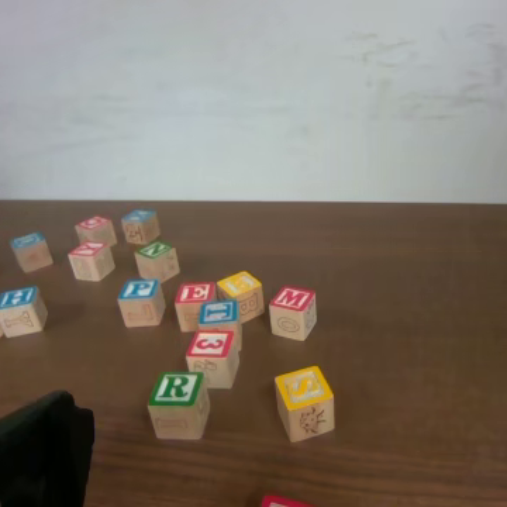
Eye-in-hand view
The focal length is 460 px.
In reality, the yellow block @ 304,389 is 0.03 meters wide.
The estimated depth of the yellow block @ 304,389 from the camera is 0.29 meters.
